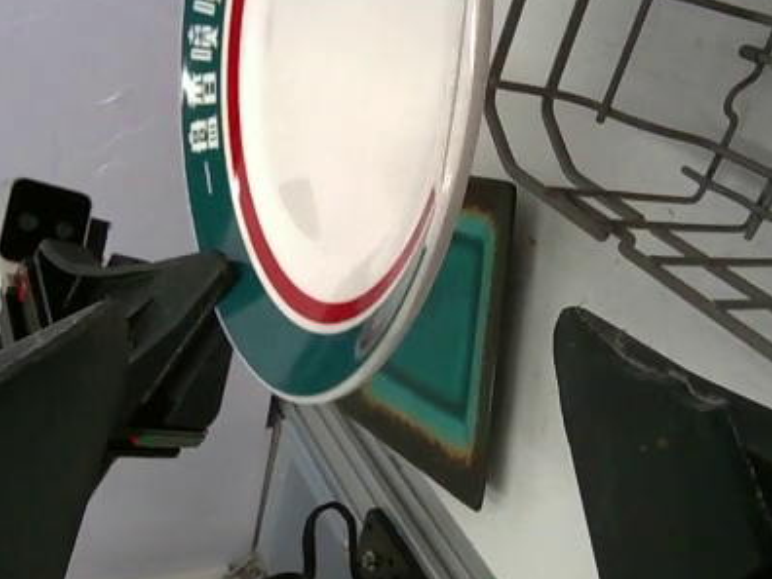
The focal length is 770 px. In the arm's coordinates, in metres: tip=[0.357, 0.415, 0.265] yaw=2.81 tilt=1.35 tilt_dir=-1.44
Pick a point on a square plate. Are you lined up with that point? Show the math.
Square plate: at (455, 322)
Where the gripper would land if it went straight down: (411, 323)
Offset right in the image ≈ -0.304 m (measured parallel to the ground, though from here the point appears right of the landing spot)
Offset up in the image ≈ 0.023 m
Image right, in the arm's axes = (cos(yaw), sin(yaw)) = (cos(2.81), sin(2.81)) = (-0.946, 0.326)
Image up, in the arm's axes = (-sin(yaw), cos(yaw)) = (-0.326, -0.946)
Move = offset right × image right + offset up × image up = -0.304 × (-0.946, 0.326) + 0.023 × (-0.326, -0.946) = (0.280, -0.121) m
Goal = tip + move = (0.357, 0.415) + (0.280, -0.121) = (0.637, 0.294) m
Distance to move = √(0.280² + (-0.121)²) = 0.305 m
Lined up (within 0.02 m)? 0.305 ≥ 0.02, so no
